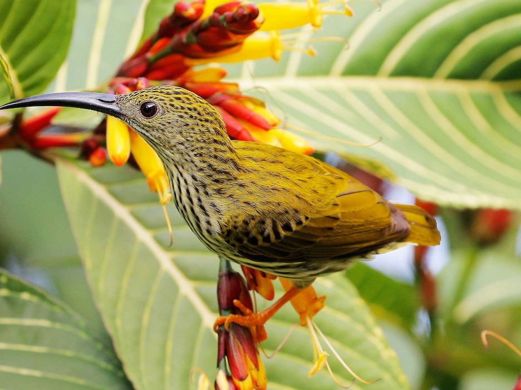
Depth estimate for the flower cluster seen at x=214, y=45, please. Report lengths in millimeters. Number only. 330
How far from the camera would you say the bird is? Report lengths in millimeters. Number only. 340
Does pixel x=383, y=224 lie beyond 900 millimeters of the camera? No.
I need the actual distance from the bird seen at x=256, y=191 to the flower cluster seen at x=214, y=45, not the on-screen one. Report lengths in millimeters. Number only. 52
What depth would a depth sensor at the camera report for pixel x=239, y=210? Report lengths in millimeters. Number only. 336
